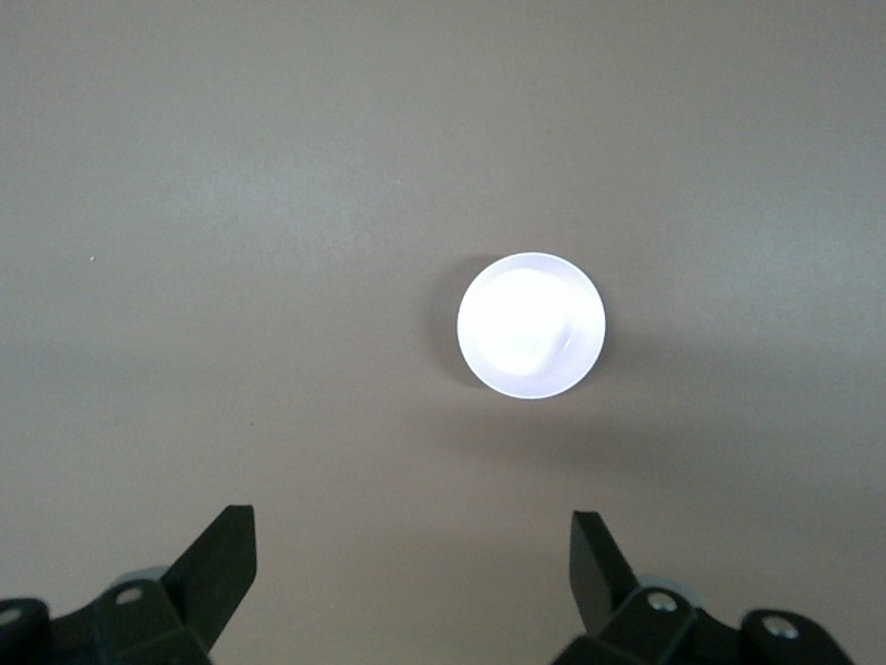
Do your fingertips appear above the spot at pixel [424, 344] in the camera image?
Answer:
no
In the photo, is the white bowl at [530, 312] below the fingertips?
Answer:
no
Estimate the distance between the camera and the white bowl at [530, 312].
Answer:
46.6 centimeters
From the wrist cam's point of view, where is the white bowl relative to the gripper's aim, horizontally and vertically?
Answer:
right 8.2 centimeters, then up 5.8 centimeters
